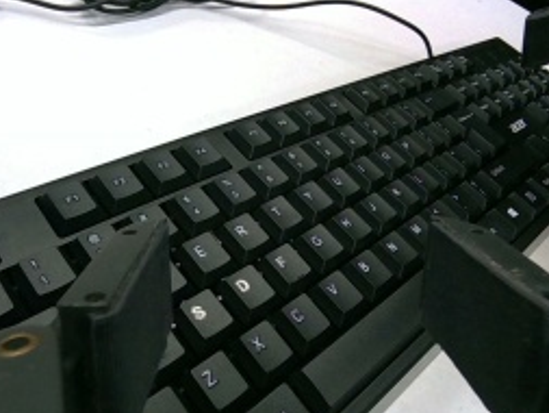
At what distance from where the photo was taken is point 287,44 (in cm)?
32.6

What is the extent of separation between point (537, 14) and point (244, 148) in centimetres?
14.8

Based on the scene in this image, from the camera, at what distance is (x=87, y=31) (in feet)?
0.89

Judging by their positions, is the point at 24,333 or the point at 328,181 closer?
the point at 24,333

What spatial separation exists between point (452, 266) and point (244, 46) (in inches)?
9.89

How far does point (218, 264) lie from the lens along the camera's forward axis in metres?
0.16

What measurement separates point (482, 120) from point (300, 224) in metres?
0.17

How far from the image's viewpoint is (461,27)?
0.44 meters

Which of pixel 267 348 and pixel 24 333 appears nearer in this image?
pixel 24 333

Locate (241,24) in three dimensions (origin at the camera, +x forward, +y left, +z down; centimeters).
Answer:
(32.6, 2.3, -12.4)

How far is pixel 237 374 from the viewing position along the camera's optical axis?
139mm

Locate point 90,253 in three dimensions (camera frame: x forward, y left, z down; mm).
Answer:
(149, 59, 15)

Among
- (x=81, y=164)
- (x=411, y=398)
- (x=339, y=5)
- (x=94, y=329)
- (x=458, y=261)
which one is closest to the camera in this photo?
(x=94, y=329)

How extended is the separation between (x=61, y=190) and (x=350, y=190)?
0.383ft

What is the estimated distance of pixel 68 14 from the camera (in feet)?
0.90

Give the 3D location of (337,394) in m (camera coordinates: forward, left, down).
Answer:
(0.146, -0.019, 0.058)

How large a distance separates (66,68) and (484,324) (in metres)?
0.23

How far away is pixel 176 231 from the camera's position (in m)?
0.17

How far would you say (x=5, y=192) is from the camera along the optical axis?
18.1 cm

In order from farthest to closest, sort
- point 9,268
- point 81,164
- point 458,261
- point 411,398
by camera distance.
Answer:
point 81,164 → point 411,398 → point 9,268 → point 458,261

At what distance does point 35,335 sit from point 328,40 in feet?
1.06

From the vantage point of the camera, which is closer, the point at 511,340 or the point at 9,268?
the point at 511,340

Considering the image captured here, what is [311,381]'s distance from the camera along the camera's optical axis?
146 millimetres
